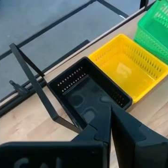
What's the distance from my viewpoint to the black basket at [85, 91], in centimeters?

approx. 41.0cm

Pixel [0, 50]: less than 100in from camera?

yes

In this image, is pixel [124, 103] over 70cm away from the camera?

no

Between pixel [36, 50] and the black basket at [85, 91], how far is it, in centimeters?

approx. 155.6cm

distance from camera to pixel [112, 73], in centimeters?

approx. 42.6cm

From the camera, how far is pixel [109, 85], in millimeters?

approx. 355mm

